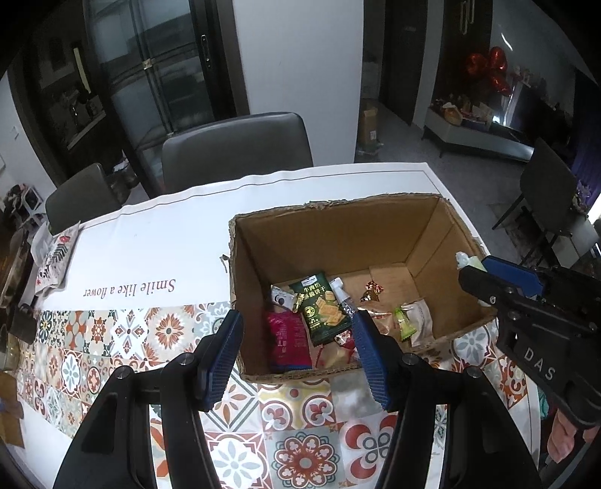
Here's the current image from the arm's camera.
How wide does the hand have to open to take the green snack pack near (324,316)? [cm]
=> around 4.6 centimetres
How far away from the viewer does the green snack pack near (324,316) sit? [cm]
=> around 27.6 centimetres
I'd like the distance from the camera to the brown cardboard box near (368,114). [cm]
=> around 110.2 centimetres
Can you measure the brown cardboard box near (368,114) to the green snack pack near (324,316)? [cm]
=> around 126.5 centimetres
